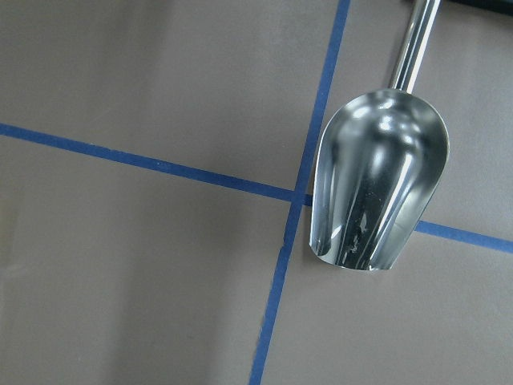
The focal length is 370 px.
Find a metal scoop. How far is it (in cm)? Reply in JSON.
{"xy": [383, 150], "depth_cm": 29.2}
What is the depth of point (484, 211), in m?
0.32
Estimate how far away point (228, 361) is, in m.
0.32
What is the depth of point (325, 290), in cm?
32.2
